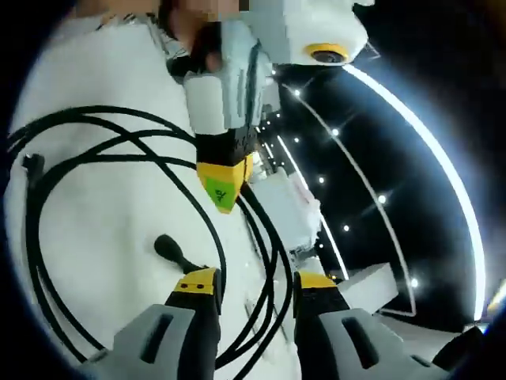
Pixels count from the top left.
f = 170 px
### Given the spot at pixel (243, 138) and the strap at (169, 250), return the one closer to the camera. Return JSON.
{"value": "spot at pixel (243, 138)"}

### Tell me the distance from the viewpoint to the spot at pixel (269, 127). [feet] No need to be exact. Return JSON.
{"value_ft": 19}

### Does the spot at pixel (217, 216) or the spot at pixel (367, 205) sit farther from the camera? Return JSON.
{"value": "spot at pixel (367, 205)"}

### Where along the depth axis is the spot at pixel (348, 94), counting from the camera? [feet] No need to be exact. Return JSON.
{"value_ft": 8}

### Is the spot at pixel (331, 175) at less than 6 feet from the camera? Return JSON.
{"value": false}

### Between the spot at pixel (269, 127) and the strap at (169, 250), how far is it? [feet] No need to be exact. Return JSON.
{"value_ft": 20}

